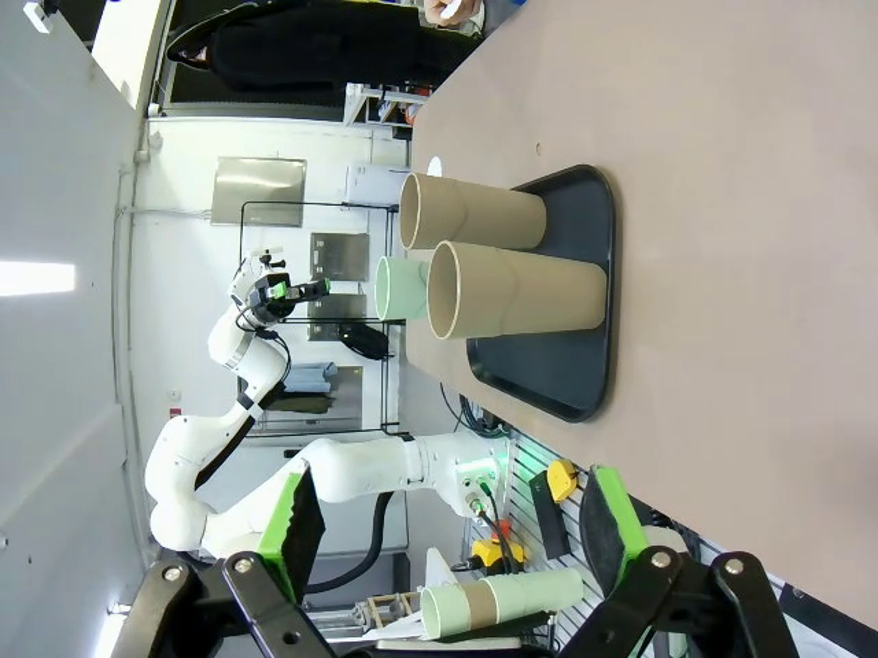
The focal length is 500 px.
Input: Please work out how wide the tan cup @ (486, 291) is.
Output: Around 71 mm
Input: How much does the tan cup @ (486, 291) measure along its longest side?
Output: Around 169 mm
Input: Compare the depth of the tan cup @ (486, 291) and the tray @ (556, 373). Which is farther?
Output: The tray
